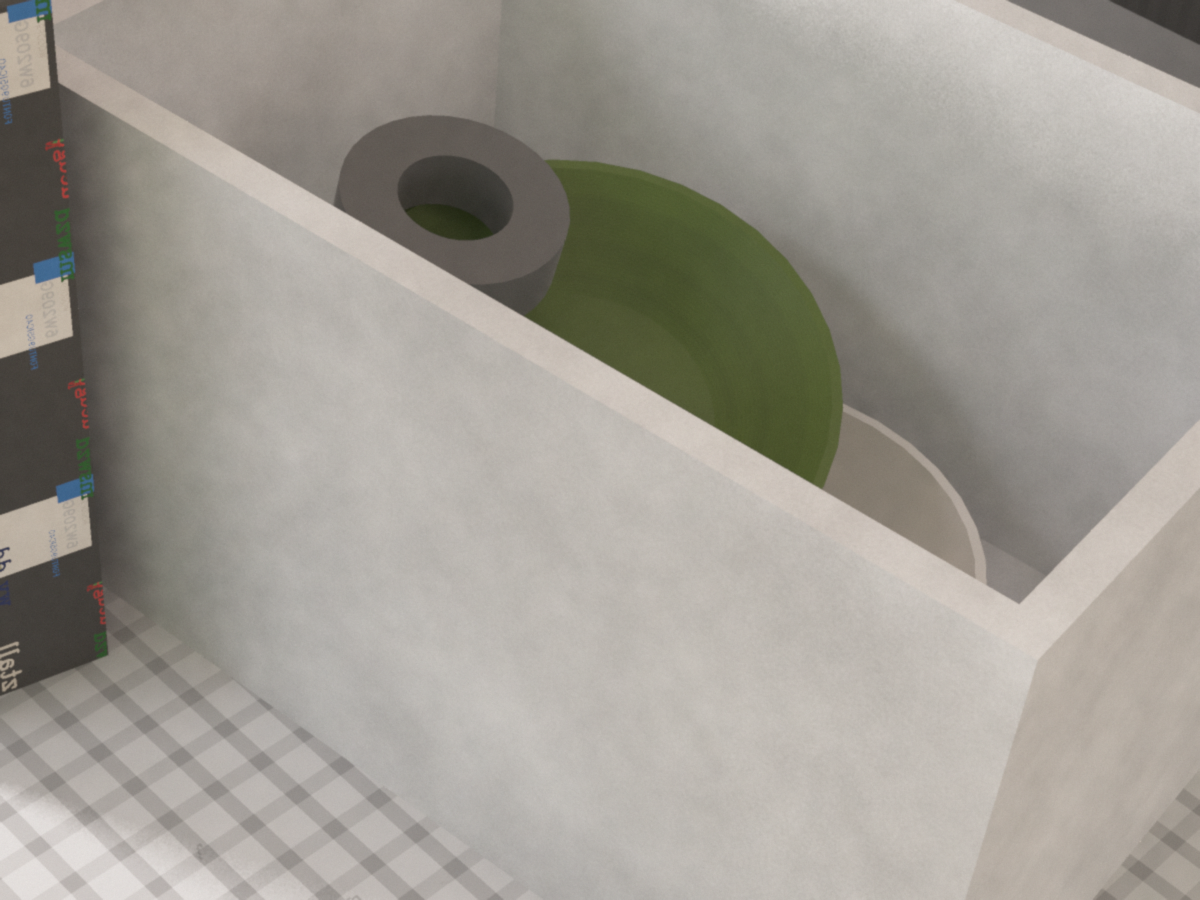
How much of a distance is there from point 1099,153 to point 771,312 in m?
0.104

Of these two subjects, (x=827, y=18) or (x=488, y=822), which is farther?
(x=827, y=18)

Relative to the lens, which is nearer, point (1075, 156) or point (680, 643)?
point (680, 643)

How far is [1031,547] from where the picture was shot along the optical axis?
0.697m

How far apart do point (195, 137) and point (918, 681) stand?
0.211 metres

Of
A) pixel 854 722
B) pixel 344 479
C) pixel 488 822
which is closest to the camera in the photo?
pixel 854 722

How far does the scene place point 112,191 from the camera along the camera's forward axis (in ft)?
1.850

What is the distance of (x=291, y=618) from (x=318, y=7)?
172mm

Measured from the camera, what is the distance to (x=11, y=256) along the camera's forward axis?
1.790 feet

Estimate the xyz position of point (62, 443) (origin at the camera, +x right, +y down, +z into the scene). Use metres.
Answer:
(-0.135, -0.002, 0.591)

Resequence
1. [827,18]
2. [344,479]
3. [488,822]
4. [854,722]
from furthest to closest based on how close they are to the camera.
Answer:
1. [827,18]
2. [488,822]
3. [344,479]
4. [854,722]

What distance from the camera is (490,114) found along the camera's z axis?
751 mm

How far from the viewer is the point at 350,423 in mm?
549

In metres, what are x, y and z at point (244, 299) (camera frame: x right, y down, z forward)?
(-0.083, -0.035, 0.551)

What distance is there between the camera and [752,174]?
694mm

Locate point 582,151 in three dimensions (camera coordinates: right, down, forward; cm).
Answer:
(-0.5, -9.3, 73.6)

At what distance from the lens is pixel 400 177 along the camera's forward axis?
636mm

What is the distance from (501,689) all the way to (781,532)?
4.67 inches

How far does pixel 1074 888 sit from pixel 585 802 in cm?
12.6

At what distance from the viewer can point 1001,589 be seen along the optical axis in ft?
2.275

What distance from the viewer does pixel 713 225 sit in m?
0.672

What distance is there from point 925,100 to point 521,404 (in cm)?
19.1

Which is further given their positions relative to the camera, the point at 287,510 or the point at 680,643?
the point at 287,510
